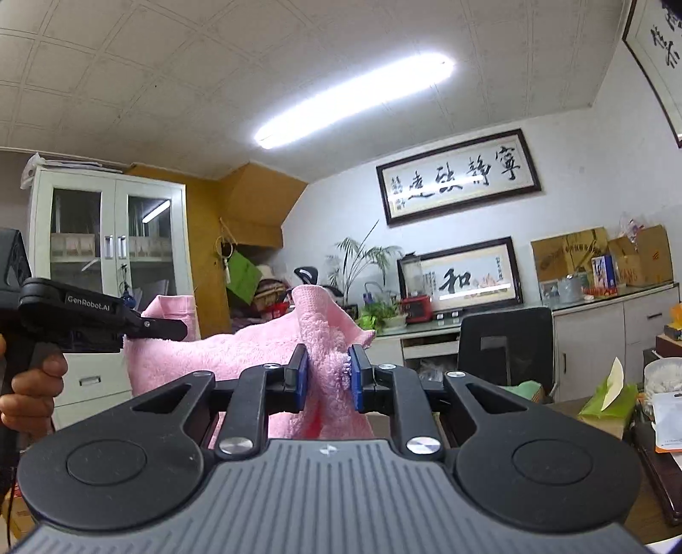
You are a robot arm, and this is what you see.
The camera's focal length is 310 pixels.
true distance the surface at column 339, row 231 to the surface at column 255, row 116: 121 cm
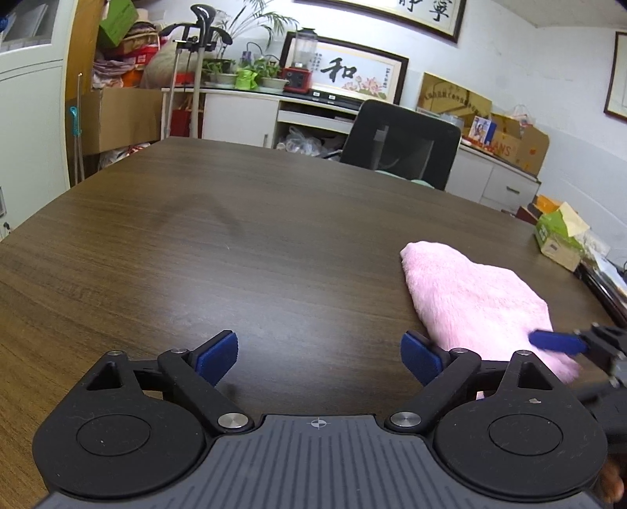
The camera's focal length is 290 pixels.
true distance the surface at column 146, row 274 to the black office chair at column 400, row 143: 111 cm
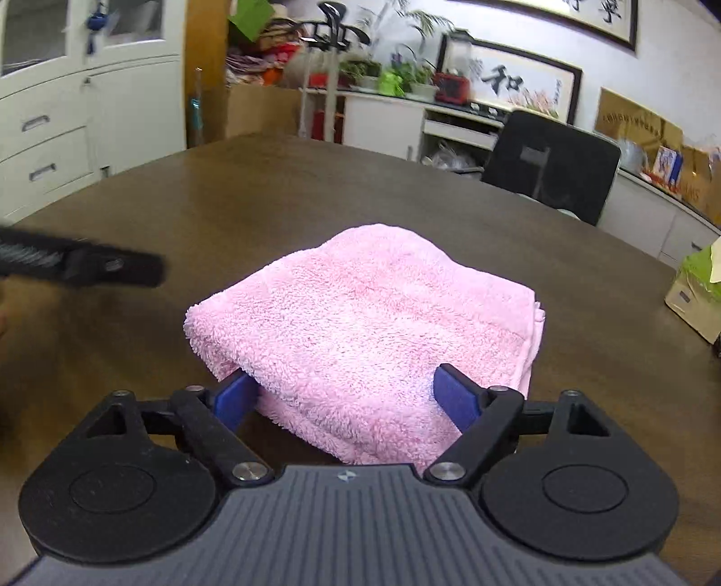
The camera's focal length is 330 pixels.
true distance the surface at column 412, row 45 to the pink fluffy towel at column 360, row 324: 209 cm
